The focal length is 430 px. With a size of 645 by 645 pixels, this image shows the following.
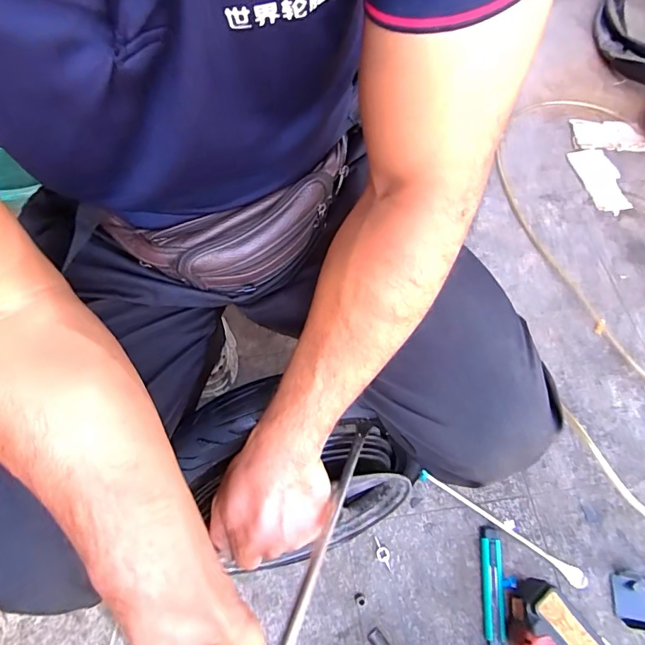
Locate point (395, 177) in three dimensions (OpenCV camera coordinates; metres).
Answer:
(0.045, -0.090, 0.269)

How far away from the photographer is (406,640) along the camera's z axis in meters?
0.601

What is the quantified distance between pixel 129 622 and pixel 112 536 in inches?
1.77

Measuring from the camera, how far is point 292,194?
14.88 inches

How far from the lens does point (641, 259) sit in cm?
89.6

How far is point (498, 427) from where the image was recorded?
0.351 metres

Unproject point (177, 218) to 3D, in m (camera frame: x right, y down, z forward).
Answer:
(-0.138, -0.098, 0.411)

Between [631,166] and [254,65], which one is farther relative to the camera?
[631,166]

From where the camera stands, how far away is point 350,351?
0.327 meters

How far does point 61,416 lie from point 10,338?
2.34 inches

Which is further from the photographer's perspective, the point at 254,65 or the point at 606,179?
the point at 606,179

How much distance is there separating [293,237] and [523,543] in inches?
22.88

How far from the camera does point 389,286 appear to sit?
0.294 metres

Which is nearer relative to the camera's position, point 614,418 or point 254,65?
point 254,65

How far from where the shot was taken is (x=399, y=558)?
25.43 inches

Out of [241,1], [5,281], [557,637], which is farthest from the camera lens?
[557,637]

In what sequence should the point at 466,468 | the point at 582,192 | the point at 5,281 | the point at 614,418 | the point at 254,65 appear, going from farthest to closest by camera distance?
the point at 582,192 > the point at 614,418 > the point at 466,468 > the point at 5,281 > the point at 254,65

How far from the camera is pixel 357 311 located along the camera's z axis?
1.016 ft

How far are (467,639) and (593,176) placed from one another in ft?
3.159

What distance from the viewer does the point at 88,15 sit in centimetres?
17.4

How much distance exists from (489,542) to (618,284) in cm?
57.0

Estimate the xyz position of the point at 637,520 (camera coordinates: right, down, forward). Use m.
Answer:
(0.489, 0.307, 0.671)

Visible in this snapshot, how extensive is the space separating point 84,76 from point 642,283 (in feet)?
3.276
